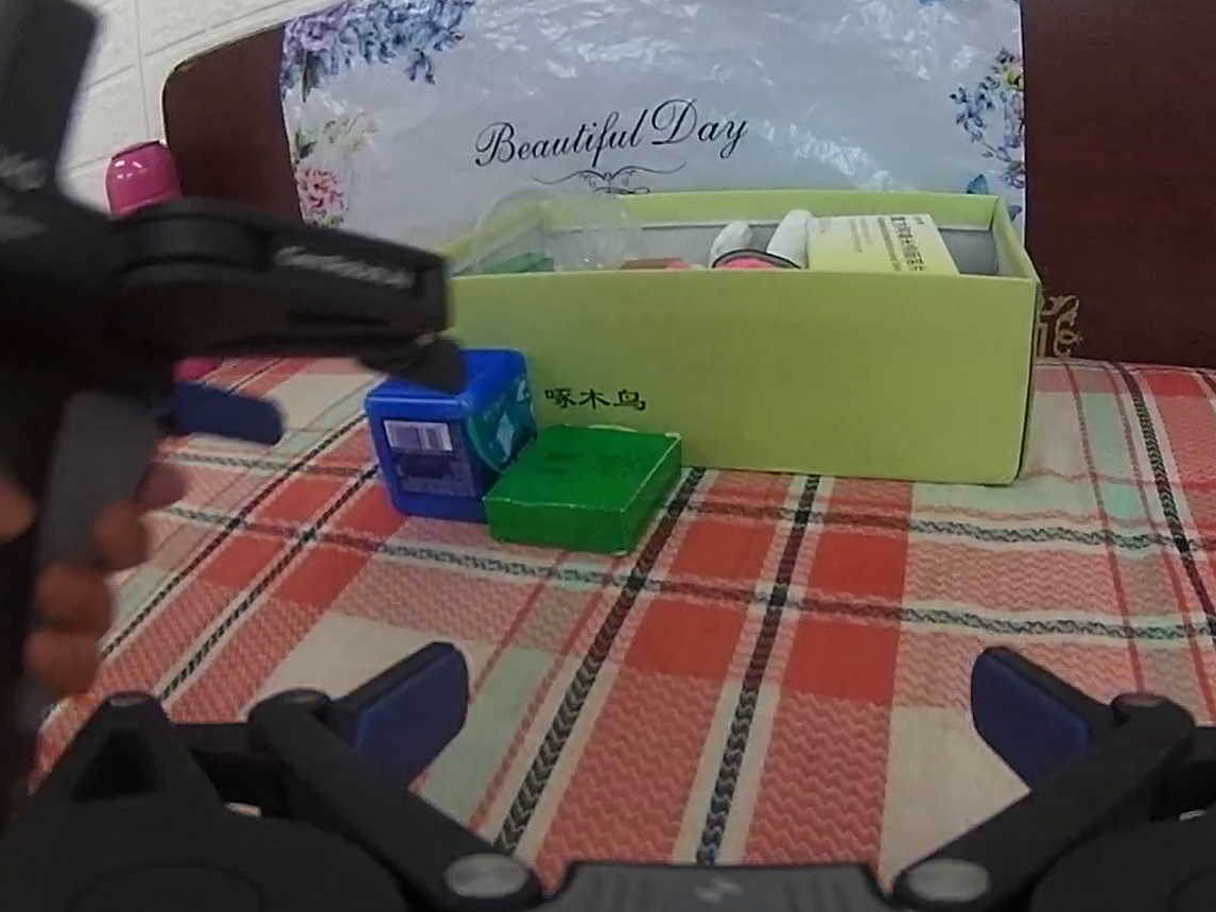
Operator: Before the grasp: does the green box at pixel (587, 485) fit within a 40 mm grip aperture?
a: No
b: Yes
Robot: a: No
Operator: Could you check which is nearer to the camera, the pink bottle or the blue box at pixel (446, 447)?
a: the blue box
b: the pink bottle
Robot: a: the blue box
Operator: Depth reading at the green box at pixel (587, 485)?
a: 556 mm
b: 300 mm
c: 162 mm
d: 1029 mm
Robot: b: 300 mm
